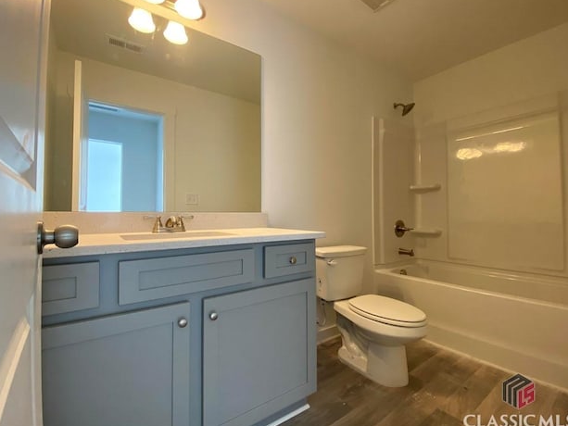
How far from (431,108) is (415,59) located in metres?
0.52

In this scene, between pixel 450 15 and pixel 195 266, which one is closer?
pixel 195 266

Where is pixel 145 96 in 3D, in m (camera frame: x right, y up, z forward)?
(-0.71, 0.60, 1.38)

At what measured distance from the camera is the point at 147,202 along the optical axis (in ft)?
4.48

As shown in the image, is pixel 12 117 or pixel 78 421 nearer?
pixel 12 117

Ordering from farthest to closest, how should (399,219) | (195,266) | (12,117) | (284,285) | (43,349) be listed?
(399,219) > (284,285) > (195,266) > (43,349) > (12,117)

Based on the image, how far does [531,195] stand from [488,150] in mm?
486

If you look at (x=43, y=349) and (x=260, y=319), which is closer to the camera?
(x=43, y=349)

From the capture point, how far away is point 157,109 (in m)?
1.42

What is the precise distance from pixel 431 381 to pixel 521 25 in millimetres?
2535

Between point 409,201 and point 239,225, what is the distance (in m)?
1.86

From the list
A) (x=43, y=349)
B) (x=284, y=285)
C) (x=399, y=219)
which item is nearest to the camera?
(x=43, y=349)

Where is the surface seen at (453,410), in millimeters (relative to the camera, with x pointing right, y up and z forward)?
(823, -961, 1347)

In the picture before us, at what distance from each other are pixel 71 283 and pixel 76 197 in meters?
0.58

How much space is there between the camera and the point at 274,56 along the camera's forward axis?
1.80m

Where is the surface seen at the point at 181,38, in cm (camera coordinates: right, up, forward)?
(-57, 96, 148)

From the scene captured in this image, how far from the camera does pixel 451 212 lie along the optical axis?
8.40 feet

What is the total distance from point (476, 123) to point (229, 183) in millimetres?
2236

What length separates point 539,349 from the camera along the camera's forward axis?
1599 millimetres

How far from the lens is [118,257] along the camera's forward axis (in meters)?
0.84

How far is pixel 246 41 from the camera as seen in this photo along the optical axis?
169 centimetres

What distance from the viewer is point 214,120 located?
5.31 feet

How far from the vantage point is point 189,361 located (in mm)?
964
